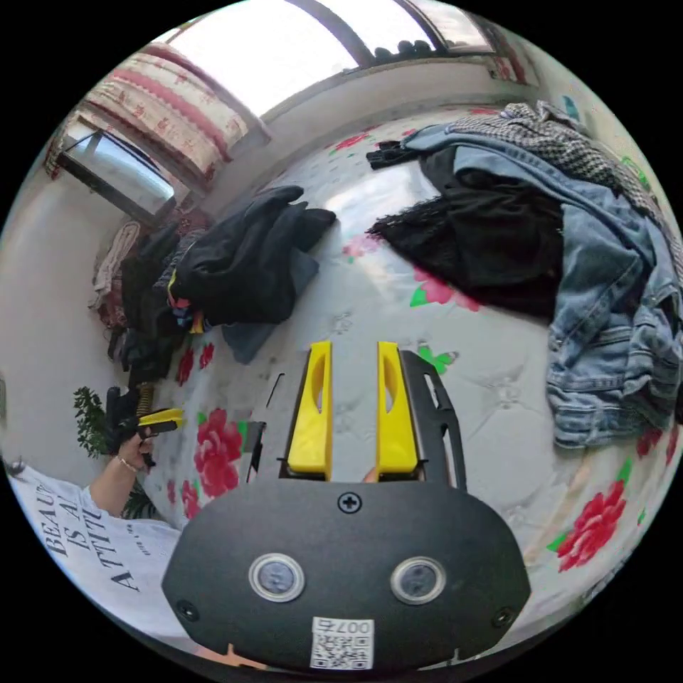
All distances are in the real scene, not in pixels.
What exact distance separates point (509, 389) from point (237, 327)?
0.52 m

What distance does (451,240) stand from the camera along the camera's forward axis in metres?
0.26

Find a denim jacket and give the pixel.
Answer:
(612, 299)

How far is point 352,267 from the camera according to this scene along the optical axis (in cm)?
36.3

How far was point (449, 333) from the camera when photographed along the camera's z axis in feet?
0.79

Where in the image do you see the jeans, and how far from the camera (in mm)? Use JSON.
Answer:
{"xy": [266, 334], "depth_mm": 406}

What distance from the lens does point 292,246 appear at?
15.05 inches

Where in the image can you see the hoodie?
(245, 263)

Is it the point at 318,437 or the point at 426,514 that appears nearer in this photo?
the point at 426,514

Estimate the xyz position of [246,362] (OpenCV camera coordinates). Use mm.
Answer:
(-216, 31, 411)

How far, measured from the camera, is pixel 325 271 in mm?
395

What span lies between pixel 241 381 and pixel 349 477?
0.31 meters

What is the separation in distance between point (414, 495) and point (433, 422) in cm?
3.2

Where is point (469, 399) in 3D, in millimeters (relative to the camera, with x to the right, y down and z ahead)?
(150, 61, 204)

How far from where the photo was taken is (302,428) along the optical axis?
0.07 meters

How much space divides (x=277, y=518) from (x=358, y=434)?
227mm

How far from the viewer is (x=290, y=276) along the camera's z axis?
0.38 m

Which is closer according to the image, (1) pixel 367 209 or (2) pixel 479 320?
(2) pixel 479 320

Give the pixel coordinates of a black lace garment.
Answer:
(490, 235)

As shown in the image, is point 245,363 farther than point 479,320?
Yes

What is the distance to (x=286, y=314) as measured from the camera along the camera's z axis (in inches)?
15.40
